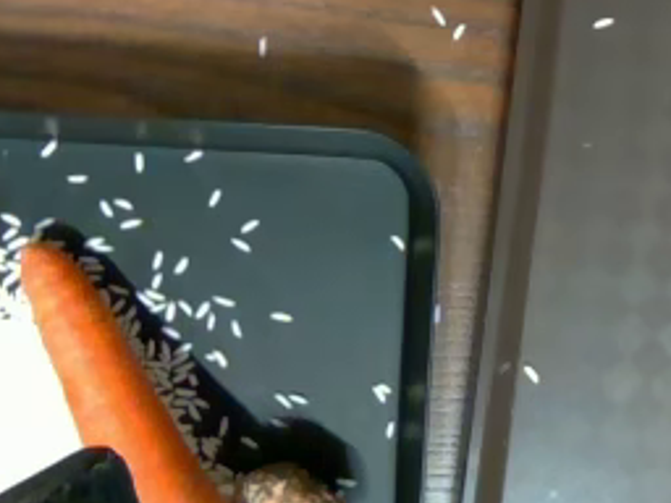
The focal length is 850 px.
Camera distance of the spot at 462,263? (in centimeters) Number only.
29.4
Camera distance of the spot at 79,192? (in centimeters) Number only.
30.2
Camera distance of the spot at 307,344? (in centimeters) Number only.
30.1
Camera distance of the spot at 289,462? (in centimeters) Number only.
30.7
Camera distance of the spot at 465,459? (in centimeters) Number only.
30.2
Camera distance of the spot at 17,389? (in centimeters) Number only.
31.2
